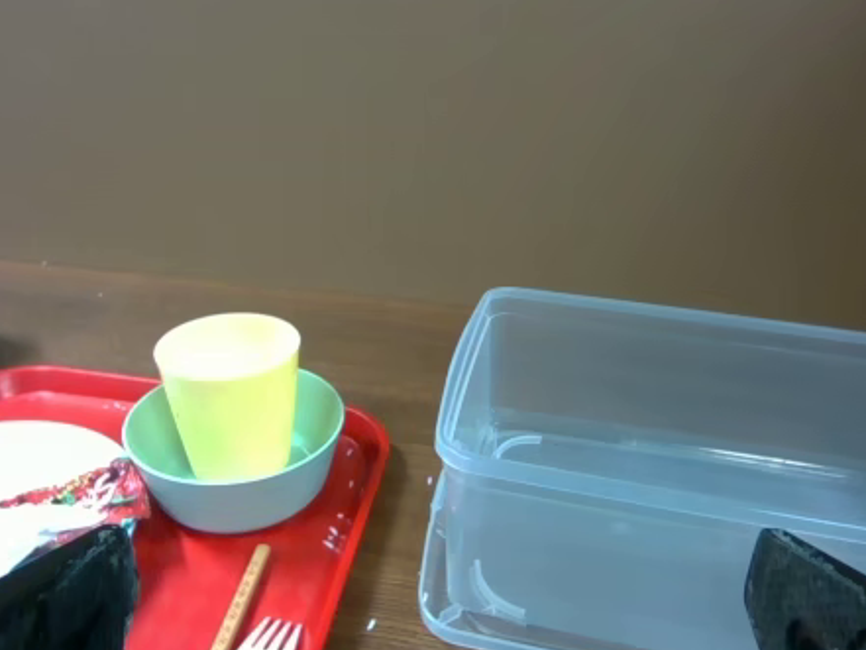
Operator: If the gripper must move toward the cup, should it shift right or left in the camera image? Return JSON.
Robot: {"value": "left"}
Operator: Where would you grab the cup, its left or right side, to pull it out toward the nearest side edge of the image? Return JSON.
Robot: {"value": "left"}
